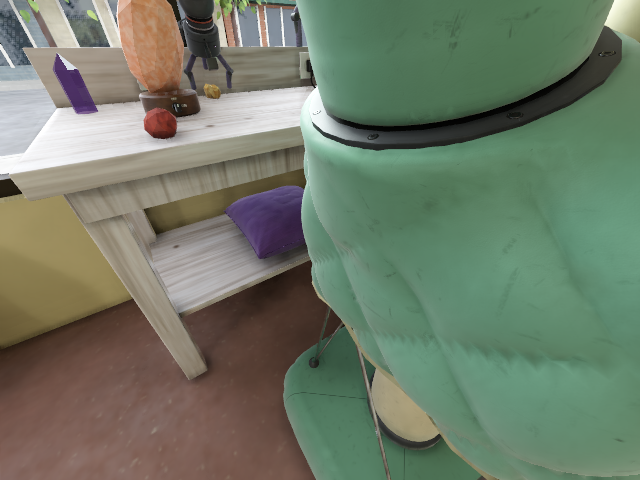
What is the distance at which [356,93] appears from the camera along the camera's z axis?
124 mm

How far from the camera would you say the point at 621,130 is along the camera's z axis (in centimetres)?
9.4

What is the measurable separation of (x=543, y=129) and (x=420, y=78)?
0.174ft

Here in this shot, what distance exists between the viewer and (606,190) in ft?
0.305

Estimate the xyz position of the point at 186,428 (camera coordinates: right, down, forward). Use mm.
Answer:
(-374, 528, 712)

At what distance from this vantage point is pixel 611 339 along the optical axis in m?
0.101

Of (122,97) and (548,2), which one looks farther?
(122,97)

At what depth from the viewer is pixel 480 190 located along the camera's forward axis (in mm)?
112

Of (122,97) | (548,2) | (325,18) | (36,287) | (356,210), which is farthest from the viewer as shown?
(36,287)

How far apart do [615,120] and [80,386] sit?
122.7 centimetres

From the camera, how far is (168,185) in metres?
0.476

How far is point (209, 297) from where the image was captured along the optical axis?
72.6 centimetres

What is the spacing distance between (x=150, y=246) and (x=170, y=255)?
0.353 ft

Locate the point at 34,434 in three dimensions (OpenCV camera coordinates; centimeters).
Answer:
(-78.9, 53.7, 70.2)

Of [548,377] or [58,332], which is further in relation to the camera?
[58,332]

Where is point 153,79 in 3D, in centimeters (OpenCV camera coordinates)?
(-36.6, -35.3, 55.8)

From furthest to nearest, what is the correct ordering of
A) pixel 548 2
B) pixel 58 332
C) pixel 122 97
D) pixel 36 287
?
pixel 58 332 > pixel 36 287 > pixel 122 97 > pixel 548 2

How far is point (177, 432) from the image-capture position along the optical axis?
2.310 ft

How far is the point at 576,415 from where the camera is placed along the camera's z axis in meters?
0.116

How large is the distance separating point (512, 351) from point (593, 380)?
0.028 meters

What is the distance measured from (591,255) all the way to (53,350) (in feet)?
4.494

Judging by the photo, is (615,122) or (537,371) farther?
(537,371)

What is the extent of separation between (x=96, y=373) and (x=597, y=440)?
46.10 inches
